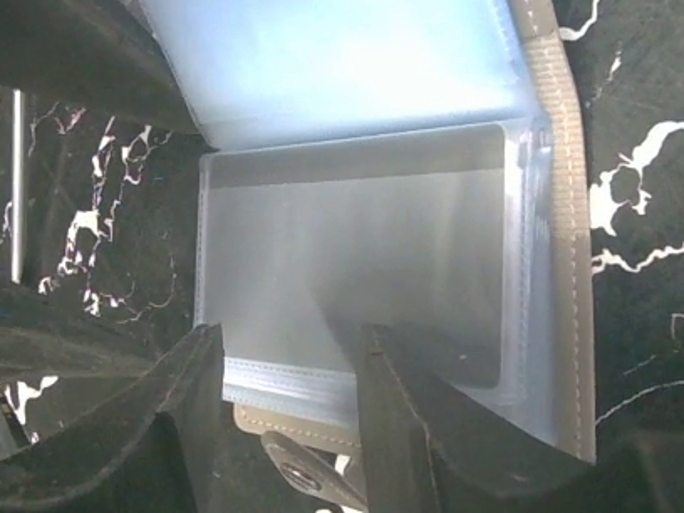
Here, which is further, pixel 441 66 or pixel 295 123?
pixel 295 123

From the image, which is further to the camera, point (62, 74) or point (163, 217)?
point (163, 217)

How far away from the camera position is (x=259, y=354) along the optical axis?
7.24 inches

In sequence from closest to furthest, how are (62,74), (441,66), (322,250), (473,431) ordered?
(473,431) → (441,66) → (322,250) → (62,74)

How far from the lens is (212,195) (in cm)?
19.4

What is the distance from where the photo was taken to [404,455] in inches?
3.81

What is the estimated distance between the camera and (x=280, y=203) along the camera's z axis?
0.179m

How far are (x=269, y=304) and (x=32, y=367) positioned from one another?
0.058m

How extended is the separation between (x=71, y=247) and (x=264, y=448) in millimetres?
110

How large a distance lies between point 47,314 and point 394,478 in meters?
0.083

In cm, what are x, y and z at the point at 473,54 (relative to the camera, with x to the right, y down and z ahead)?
(2.6, -4.0, 14.4)

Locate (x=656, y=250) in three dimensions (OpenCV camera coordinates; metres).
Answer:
(0.062, -0.001, 0.147)

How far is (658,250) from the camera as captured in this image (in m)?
0.147

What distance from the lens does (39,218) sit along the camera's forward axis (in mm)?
275

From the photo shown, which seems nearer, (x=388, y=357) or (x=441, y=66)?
(x=388, y=357)

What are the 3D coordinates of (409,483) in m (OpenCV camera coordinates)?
(0.008, 0.029, 0.093)

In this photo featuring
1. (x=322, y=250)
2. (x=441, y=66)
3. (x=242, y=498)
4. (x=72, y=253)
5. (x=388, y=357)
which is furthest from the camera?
(x=72, y=253)

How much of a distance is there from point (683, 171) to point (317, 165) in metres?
0.078

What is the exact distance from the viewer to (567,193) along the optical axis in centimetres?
15.1

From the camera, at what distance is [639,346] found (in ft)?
0.498

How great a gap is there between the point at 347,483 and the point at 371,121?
3.86 inches

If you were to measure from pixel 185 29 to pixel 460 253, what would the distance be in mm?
85

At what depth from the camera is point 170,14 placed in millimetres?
172
